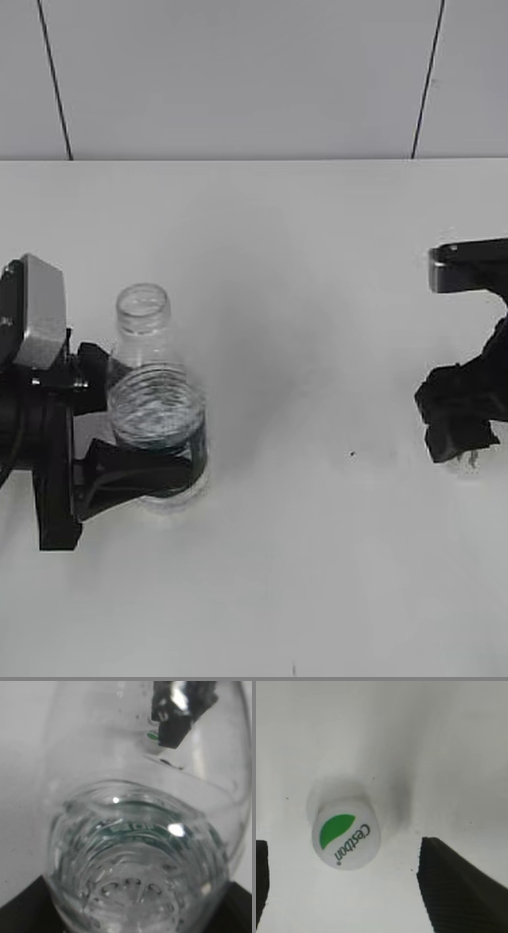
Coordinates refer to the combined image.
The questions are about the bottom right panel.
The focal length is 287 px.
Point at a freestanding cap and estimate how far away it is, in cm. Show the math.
Pixel: (345, 837)
Opposite edges: (337, 798), (354, 869)
Apparent size = √((354 - 337)² + (869 - 798)²) = 73 px
True size ≈ 3.2 cm
Distance from the camera = focal length × true size / apparent size = 287 × 3.2 / 73 = 12.6 cm
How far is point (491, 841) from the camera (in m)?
0.13
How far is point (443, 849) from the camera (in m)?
0.10
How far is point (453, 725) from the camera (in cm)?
11.6
